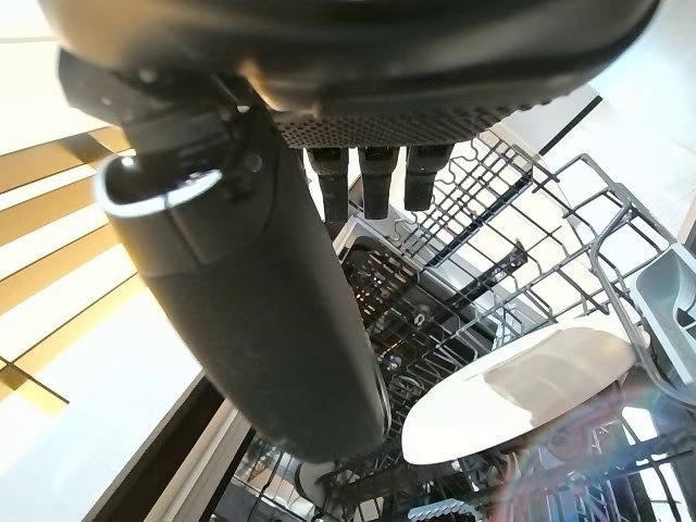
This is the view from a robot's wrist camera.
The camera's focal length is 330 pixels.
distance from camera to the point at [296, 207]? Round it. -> 0.06m.
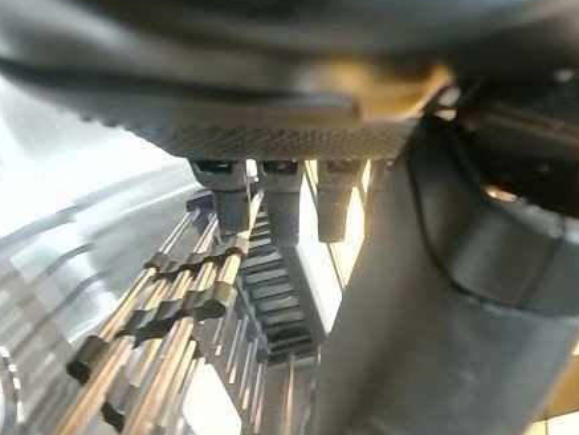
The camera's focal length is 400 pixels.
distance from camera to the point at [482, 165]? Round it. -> 0.06m.
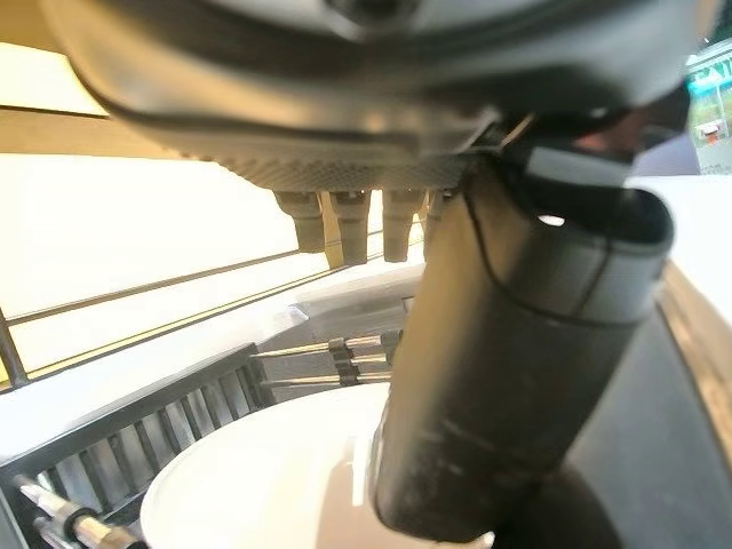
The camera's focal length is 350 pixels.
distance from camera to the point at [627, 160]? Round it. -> 0.05m.
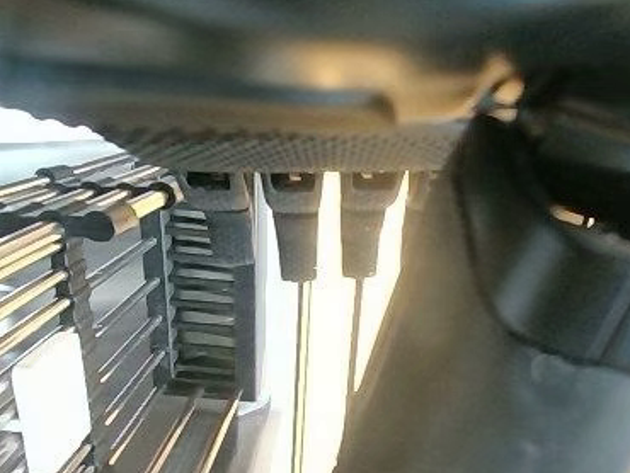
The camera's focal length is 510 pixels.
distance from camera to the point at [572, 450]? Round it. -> 0.05m.
